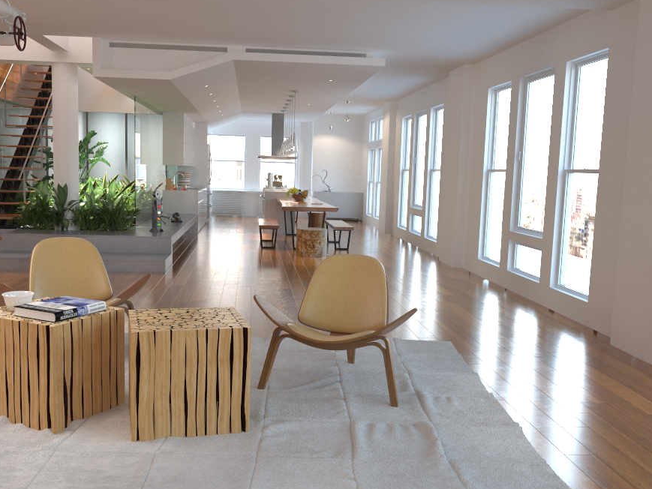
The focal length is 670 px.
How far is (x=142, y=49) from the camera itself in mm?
7796

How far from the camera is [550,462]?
2.99 metres

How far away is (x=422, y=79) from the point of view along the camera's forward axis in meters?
10.4

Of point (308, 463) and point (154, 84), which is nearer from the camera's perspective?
point (308, 463)

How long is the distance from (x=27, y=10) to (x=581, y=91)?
17.3ft

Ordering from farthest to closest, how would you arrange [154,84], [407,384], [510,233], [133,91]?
1. [133,91]
2. [154,84]
3. [510,233]
4. [407,384]

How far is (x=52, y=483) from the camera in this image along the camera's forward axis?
2587mm

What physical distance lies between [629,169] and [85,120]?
10.7 meters

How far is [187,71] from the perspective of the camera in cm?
775

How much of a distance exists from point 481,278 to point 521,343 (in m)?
3.18

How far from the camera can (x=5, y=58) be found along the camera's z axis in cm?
855

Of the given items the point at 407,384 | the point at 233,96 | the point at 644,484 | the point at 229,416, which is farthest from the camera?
the point at 233,96

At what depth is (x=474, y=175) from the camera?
8.74 metres

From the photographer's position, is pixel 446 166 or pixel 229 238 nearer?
pixel 446 166

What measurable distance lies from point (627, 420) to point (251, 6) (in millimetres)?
4513

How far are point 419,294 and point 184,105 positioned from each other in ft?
19.1

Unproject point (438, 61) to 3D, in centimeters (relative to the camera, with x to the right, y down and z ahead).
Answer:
(145, -236, 869)

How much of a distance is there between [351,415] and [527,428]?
2.90 feet

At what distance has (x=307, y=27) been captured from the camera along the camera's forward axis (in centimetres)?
680

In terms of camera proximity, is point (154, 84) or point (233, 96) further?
point (233, 96)

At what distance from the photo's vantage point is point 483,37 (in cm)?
708

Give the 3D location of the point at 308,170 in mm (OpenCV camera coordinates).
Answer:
(-466, -1979, 17854)

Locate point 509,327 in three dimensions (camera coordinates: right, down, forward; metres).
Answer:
(1.55, 0.70, 5.64)
